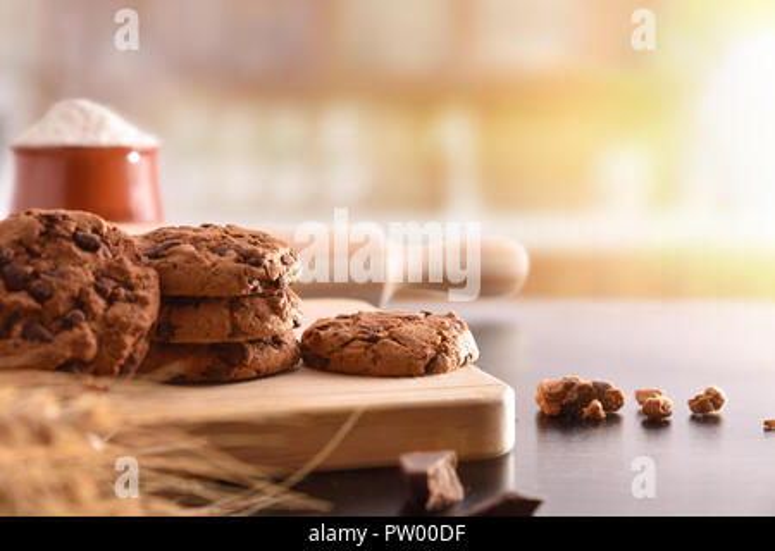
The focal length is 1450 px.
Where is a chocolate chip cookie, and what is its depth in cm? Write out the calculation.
Position in the image: (390, 343)
Endpoints: (302, 345), (474, 343)
Size in the image = sqrt((474 - 302)^2 + (345 - 343)^2) = 172 px
True size ≈ 6.4 cm
Distance = focal length * true size / size in the image = 1450 * 6.4 / 172 = 54.0 cm
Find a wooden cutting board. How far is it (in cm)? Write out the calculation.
Position in the image: (334, 414)
Endpoints: (0, 379), (514, 417)
Size in the image = sqrt((514 - 0)^2 + (417 - 379)^2) = 515 px
True size ≈ 17.7 cm
Distance = focal length * true size / size in the image = 1450 * 17.7 / 515 = 49.8 cm
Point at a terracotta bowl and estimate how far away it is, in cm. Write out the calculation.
Position in the image: (88, 181)
Endpoints: (14, 173), (157, 188)
Size in the image = sqrt((157 - 14)^2 + (188 - 173)^2) = 144 px
True size ≈ 6.8 cm
Distance = focal length * true size / size in the image = 1450 * 6.8 / 144 = 68.5 cm
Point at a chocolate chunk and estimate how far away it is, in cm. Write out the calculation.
Position in the image: (507, 507)
Endpoints: (469, 512), (541, 501)
Size in the image = sqrt((541 - 469)^2 + (512 - 501)^2) = 73 px
True size ≈ 2.2 cm
Distance = focal length * true size / size in the image = 1450 * 2.2 / 73 = 43.7 cm
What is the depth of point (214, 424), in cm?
48.6
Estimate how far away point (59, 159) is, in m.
0.678
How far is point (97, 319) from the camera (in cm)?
49.3
